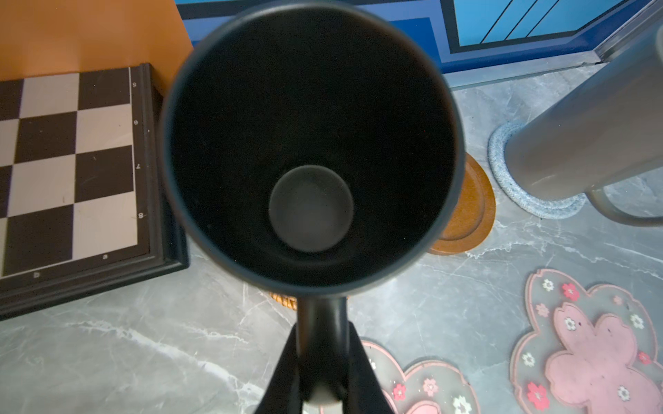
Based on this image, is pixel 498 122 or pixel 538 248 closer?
pixel 538 248

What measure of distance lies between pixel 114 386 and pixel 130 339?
2.6cm

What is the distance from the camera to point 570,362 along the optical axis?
0.191 m

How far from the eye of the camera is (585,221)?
0.239 m

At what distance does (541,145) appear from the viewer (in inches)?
8.18

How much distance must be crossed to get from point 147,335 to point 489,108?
0.392 m

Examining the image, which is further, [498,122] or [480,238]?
[498,122]

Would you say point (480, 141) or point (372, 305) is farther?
point (480, 141)

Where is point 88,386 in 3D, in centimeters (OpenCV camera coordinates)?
(-15.5, 11.4, 15.4)

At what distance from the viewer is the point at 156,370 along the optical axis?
0.160 meters

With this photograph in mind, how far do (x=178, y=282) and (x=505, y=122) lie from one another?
0.367 metres

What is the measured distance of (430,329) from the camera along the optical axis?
188 millimetres

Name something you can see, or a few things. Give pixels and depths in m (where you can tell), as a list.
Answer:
- tall grey mug (591, 136): 0.174 m
- black mug (308, 143)
- grey-blue woven coaster (538, 208): 0.231 m

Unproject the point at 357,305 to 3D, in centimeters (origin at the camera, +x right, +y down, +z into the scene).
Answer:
(2.8, 7.8, 18.8)

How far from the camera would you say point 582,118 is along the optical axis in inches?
6.99

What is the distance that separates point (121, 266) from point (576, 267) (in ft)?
1.232

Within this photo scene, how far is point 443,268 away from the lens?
8.11 inches

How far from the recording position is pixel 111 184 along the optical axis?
0.526 ft
